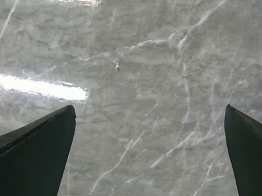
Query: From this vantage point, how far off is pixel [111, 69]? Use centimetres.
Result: around 35.3 cm
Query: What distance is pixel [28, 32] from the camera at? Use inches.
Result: around 13.9 in
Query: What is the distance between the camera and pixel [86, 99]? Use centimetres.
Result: around 36.9 cm
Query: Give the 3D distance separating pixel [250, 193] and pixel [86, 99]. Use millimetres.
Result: around 288 mm
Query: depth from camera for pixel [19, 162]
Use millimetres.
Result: around 97 mm
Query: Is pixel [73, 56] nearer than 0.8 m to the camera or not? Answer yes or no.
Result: yes
